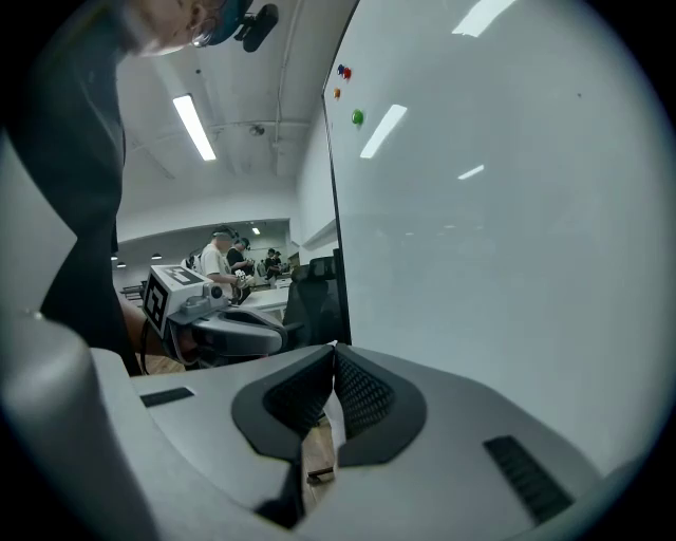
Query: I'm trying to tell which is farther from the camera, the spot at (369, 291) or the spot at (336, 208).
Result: Looks like the spot at (336, 208).
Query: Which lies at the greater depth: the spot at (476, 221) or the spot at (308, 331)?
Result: The spot at (308, 331) is farther.
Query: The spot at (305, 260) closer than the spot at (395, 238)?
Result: No
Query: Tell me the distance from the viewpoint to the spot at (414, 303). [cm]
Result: The camera is 18.9 cm from the spot at (414, 303).
